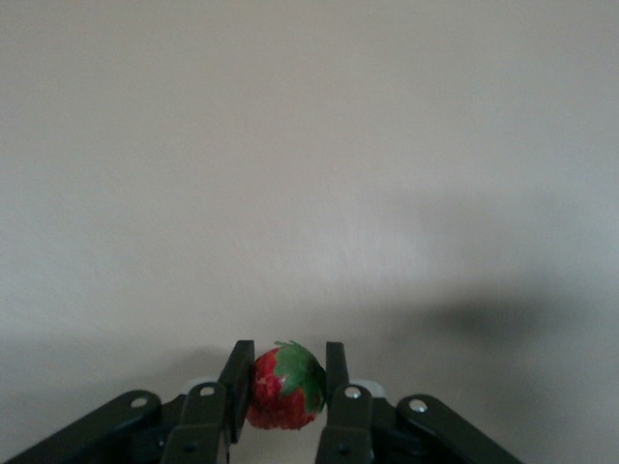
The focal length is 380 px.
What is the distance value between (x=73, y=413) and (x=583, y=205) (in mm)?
348

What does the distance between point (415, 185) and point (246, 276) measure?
0.124 metres

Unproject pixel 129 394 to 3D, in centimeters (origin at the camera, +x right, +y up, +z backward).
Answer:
(-5.4, -4.7, -11.0)

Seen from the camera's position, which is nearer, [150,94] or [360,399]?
[360,399]

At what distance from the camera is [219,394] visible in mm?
116

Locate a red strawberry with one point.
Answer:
[280, 391]

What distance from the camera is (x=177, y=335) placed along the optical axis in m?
0.194

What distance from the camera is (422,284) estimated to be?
0.233m

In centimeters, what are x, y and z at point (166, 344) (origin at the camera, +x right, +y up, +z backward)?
(-7.5, -5.6, -19.2)

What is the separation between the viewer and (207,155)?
0.708 feet

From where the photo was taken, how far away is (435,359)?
0.226 m

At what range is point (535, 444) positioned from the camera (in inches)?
9.08

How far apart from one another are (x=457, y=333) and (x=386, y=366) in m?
0.052

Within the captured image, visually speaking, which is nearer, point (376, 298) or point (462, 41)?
point (376, 298)

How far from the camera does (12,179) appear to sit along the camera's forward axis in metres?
0.189

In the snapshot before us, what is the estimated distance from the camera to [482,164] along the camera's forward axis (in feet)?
0.855

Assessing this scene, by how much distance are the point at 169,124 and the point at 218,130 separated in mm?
27
